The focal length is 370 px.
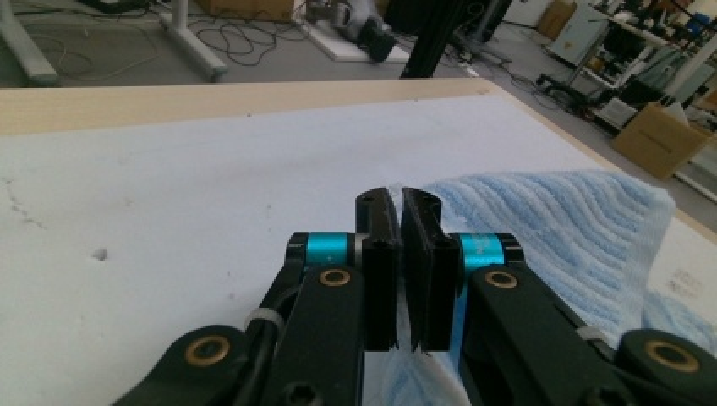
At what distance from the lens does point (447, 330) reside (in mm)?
80

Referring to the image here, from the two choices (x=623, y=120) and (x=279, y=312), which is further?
(x=623, y=120)

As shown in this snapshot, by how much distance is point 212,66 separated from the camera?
1517 millimetres

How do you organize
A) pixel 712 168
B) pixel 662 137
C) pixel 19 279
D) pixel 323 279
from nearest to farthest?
pixel 323 279
pixel 19 279
pixel 662 137
pixel 712 168

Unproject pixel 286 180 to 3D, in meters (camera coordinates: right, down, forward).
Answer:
(-0.047, -0.015, 0.238)

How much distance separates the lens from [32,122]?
21.1 cm

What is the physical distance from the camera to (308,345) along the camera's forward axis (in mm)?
54

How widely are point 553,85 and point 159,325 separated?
3.740 meters

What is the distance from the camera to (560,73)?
367.3 cm

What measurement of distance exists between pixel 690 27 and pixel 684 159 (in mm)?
1375

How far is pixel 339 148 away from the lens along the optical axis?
0.937ft

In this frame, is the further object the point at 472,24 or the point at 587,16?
the point at 587,16

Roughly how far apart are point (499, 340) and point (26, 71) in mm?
1565

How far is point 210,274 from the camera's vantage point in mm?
171

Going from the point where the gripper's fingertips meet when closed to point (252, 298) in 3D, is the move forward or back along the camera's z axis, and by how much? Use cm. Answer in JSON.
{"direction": "forward", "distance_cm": 5.6}

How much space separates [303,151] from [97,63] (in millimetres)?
1516

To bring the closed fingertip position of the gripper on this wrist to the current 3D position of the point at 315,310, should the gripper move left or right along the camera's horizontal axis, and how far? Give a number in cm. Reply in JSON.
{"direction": "left", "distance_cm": 1.7}

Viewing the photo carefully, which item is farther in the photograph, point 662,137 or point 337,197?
point 662,137

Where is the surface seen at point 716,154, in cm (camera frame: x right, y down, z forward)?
(257.0, -34.7, 262.4)

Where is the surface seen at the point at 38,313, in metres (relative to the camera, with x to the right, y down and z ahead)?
(-0.120, 0.041, 0.136)

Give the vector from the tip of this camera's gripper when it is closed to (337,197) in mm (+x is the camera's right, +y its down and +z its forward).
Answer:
(-24, -11, 129)

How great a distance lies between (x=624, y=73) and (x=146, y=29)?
387.6cm

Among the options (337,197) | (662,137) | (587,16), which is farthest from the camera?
(587,16)

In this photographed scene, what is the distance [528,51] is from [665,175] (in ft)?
7.101

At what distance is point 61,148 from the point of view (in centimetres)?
19.6

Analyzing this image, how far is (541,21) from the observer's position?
4.186 m

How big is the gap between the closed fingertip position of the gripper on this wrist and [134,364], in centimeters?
10.9
